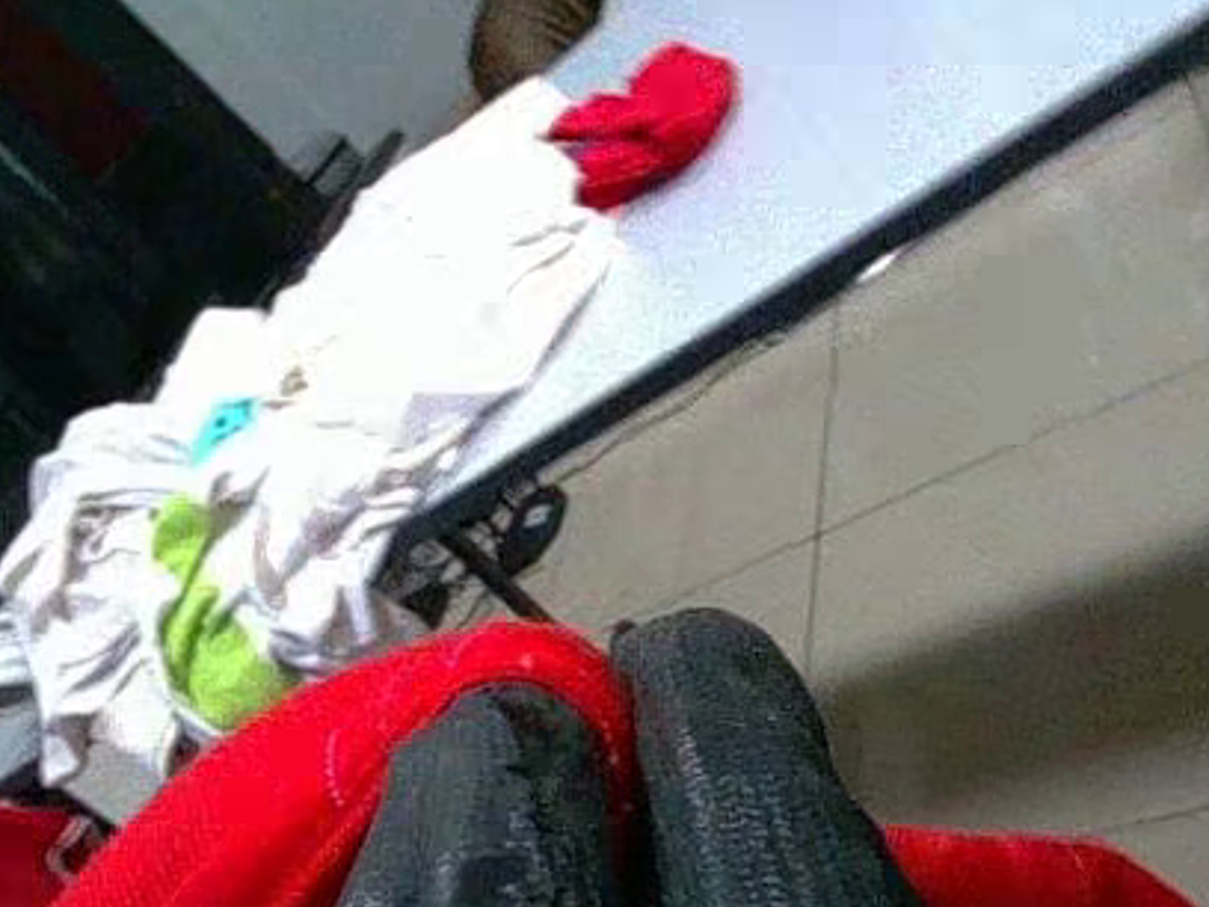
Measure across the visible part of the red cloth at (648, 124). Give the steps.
Physical span ≈ 9.6 cm
Edges: (583, 168), (734, 68)
Span in the image = sqrt((734 - 583)^2 + (168 - 68)^2) = 181 px
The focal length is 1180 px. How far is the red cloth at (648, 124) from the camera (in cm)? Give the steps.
Depth = focal length * physical span / span in the image = 1180 * 9.6 / 181 = 62.6 cm
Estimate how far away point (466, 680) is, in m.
0.085
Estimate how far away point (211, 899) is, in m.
0.090
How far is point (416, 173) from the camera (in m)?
0.785
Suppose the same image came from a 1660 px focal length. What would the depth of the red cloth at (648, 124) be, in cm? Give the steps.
Depth = focal length * physical span / span in the image = 1660 * 9.6 / 181 = 88.0 cm
